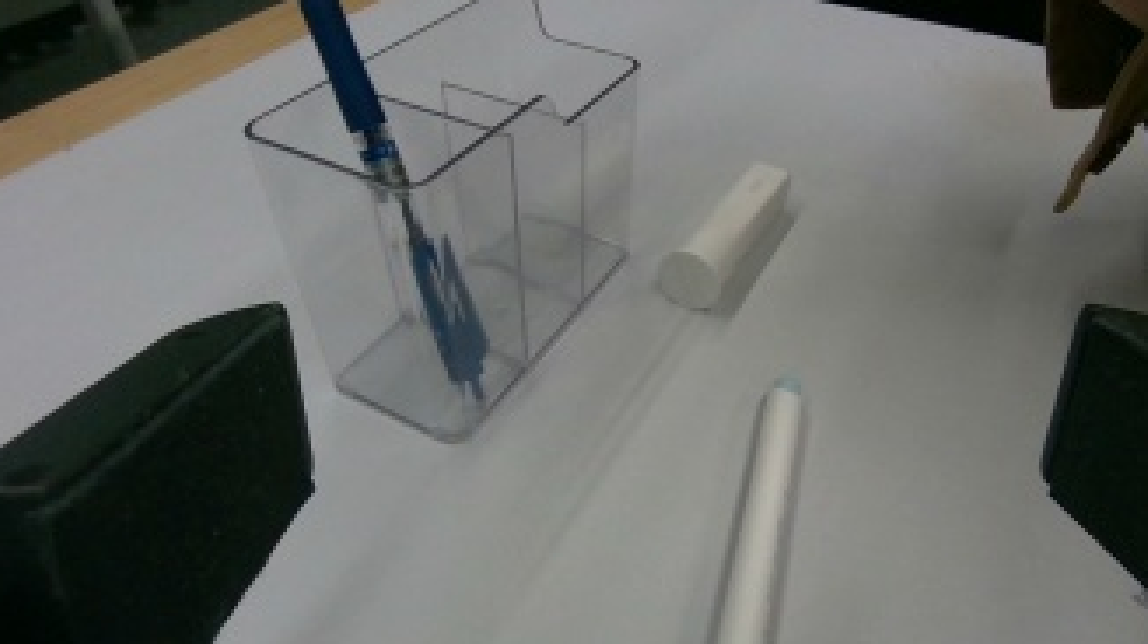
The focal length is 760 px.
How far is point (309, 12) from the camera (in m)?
0.21
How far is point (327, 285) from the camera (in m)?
0.23
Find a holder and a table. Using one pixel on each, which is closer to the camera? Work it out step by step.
Holder: pixel (568, 211), depth ≈ 26.5 cm
Table: pixel (946, 572), depth ≈ 23.0 cm
Comparison: 23.0 < 26.5
Answer: table
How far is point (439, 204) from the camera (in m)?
0.20
